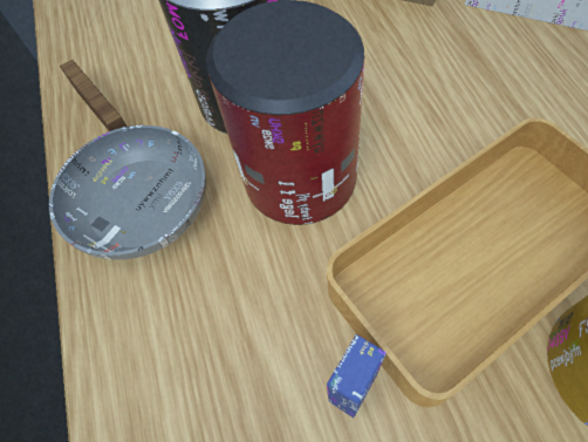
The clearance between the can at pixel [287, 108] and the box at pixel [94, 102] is 85 mm.
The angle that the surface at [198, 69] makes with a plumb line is 1 degree.
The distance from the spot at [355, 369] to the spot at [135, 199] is 184 mm.
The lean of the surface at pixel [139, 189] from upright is 90 degrees.
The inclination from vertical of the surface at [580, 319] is 0 degrees.
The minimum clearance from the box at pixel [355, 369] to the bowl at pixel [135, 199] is 119 mm.
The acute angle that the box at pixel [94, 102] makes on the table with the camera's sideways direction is 51 degrees.
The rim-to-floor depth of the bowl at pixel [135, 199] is 20 mm.
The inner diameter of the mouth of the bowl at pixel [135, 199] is 88 mm.
